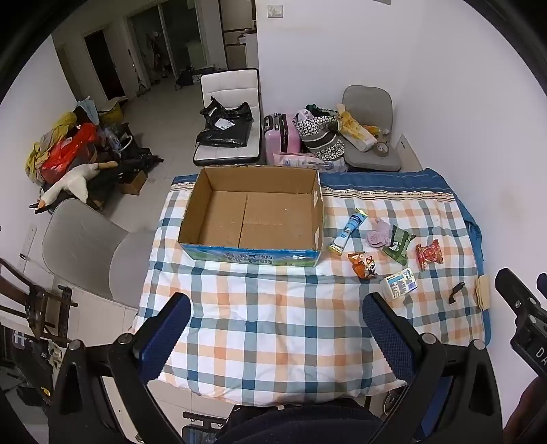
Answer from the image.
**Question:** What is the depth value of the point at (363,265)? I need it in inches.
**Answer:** 19.9

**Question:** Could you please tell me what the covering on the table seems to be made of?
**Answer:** It seems to be made of fabric.

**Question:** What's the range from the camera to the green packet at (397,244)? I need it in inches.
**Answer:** 21.4

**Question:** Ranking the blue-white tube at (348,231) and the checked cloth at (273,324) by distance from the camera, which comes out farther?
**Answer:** blue-white tube

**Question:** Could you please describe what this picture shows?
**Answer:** A wide-angle view from above shows a table with a checked cloth, an open box and several small packets on it, with chairs and bags around the room and dark gripper parts at the bottom edge.

